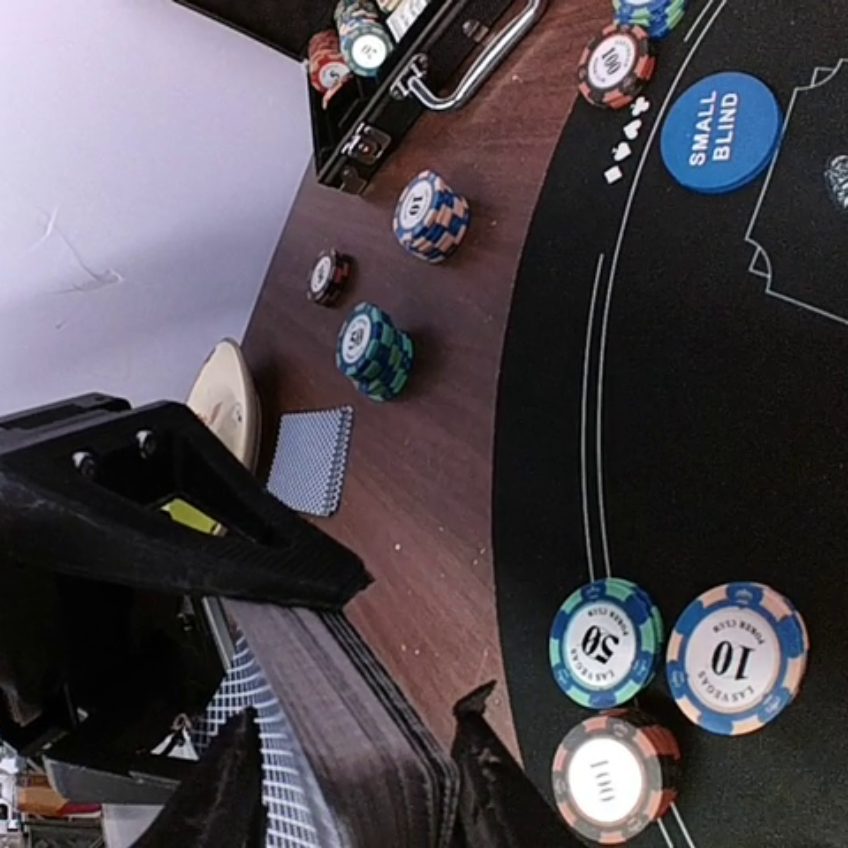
- camera range to the blue button (centimetres): 15.8
- the blue button horizontal side vs hand: right
- the blue button vertical offset from gripper line, tool frame (centimetres; positive means up): 11.2
